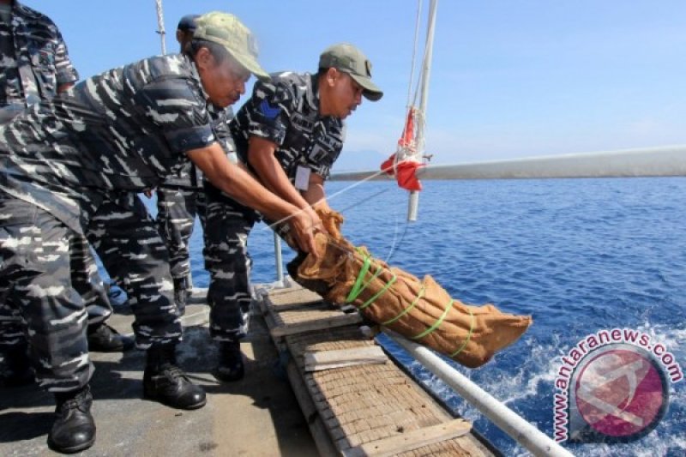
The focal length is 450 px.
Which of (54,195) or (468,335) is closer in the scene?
(54,195)

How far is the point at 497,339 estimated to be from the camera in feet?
10.3

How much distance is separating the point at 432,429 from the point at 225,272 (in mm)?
1627

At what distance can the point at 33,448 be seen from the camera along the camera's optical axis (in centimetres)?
232

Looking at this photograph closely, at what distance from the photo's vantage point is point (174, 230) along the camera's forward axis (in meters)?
4.38

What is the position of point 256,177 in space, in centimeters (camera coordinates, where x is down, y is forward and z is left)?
(-33, 292, 56)

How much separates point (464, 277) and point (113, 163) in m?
10.6

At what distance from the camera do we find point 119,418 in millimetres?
2604

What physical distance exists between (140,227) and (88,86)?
0.81 m

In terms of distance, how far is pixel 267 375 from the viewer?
3.09m

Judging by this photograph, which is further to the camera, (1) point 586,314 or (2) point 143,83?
(1) point 586,314

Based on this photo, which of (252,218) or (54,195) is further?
(252,218)

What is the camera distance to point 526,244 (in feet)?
51.8

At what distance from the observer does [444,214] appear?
2578cm

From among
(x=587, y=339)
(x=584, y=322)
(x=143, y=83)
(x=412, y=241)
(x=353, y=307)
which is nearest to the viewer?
(x=143, y=83)

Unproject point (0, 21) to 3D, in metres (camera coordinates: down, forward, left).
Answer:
(-1.60, 3.46, 2.64)

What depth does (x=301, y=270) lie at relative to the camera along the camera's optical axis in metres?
2.89

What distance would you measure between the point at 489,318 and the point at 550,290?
7.97m

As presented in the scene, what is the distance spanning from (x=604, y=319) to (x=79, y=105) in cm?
860

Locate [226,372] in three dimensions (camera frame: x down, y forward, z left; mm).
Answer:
(963, 2998, 777)

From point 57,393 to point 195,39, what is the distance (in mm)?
1990

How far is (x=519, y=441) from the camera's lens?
1699 mm

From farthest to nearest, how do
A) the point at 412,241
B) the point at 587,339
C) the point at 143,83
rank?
the point at 412,241
the point at 587,339
the point at 143,83
